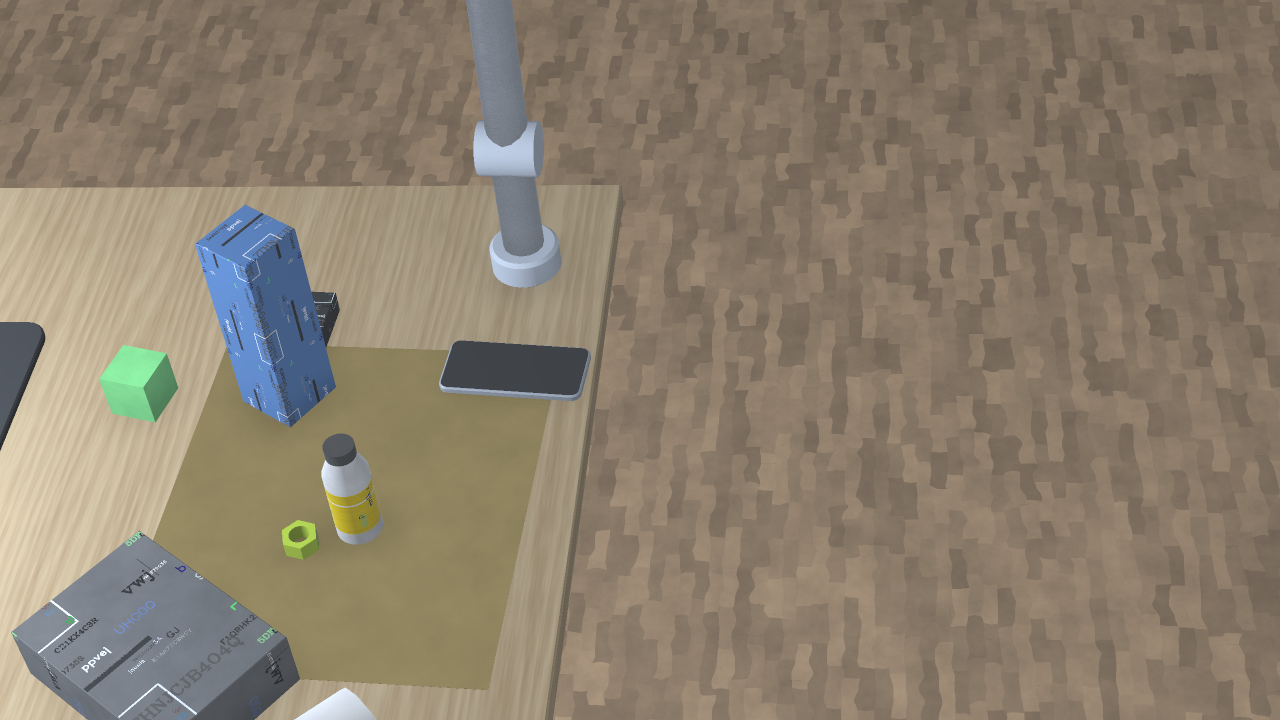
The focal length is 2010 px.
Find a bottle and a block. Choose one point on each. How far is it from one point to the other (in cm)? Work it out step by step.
Bottle: at (350, 491), depth ~ 188.6 cm
Block: at (139, 383), depth ~ 204.7 cm
Offset in the image plane ~ 25.8 cm
Depth offset = 204.7 - 188.6 = 16.1 cm
Total distance = sqrt(offset in the image plane**2 + depth offset**2) = sqrt(25.8**2 + 16.1**2) = 30.4 cm
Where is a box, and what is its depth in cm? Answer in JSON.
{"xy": [154, 643], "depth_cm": 179.0}
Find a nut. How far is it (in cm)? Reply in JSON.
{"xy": [297, 533], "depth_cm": 194.5}
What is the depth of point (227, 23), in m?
4.05
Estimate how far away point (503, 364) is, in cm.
208.8
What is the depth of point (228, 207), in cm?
231.8
